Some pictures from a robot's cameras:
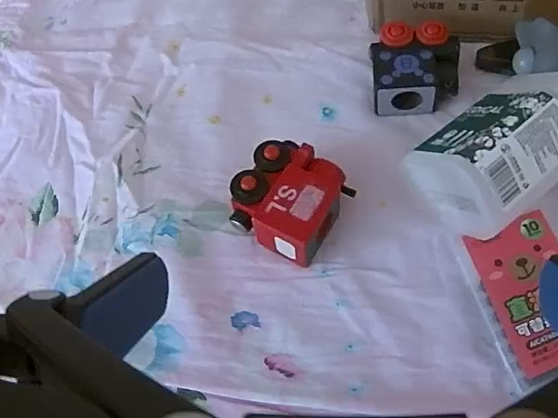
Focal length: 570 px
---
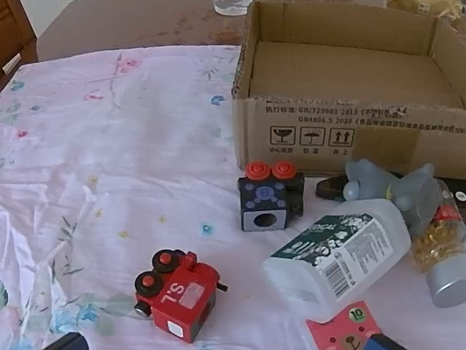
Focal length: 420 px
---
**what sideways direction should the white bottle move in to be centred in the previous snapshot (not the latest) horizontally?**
left

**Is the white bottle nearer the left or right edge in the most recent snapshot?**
right

